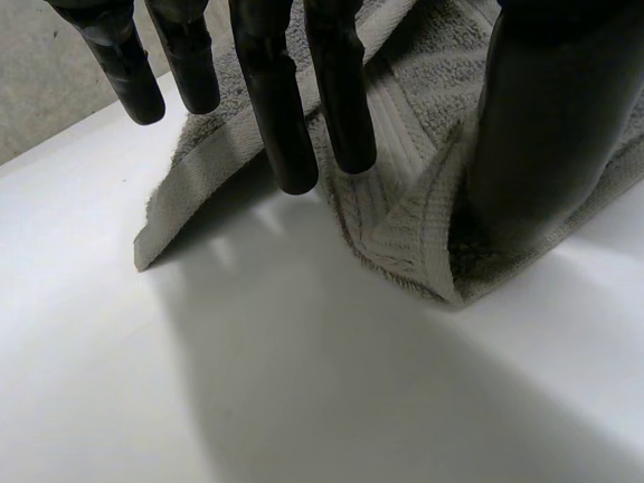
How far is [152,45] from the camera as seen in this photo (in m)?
0.603

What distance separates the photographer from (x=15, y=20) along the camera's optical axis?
1.718 ft

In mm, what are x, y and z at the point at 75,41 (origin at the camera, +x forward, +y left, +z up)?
(558, 314, 255)

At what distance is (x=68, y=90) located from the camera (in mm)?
575

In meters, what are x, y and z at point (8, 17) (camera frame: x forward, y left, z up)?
(0.520, 0.370, 0.265)

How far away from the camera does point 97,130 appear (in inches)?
20.33

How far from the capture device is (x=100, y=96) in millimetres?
595

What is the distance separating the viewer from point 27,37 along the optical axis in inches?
21.04

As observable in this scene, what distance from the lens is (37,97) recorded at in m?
0.561

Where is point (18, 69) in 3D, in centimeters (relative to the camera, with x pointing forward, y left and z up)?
(54.2, 37.4, 21.2)

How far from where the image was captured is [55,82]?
1.852 ft

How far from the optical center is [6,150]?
1.855 ft
